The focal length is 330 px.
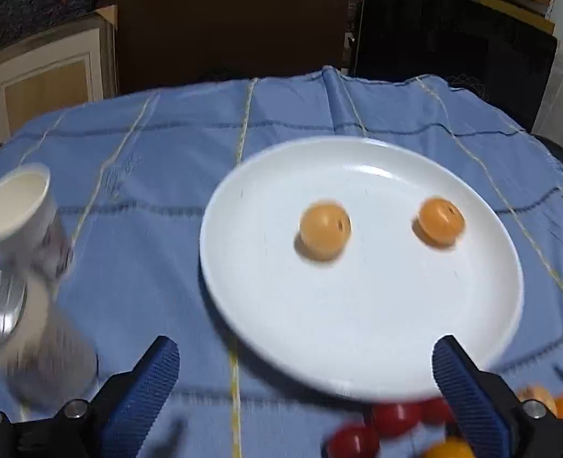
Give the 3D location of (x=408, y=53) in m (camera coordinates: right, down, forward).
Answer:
(0.453, -0.656, 1.048)

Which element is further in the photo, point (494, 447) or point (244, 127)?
point (244, 127)

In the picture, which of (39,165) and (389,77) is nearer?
(39,165)

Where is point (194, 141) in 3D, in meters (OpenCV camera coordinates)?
(-0.105, -0.105, 0.382)

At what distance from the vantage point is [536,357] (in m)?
0.199

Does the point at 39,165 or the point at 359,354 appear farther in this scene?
the point at 39,165

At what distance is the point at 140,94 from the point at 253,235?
1.230 ft

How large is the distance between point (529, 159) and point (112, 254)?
54.6cm

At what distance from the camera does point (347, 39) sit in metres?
1.092

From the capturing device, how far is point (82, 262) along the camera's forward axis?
0.251 meters

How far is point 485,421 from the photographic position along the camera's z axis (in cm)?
6.2

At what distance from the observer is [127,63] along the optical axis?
1007 millimetres

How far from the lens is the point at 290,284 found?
0.238 m

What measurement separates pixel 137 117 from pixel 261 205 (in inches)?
10.79

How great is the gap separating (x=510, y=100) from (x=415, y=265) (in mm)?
1439

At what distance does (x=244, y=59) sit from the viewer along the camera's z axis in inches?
42.77

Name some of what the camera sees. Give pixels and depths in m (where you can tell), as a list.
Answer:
- white plate [364, 326]: 0.217 m
- white paper cup [17, 203]
- blue tablecloth [180, 229]: 0.281 m

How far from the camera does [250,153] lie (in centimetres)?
36.7
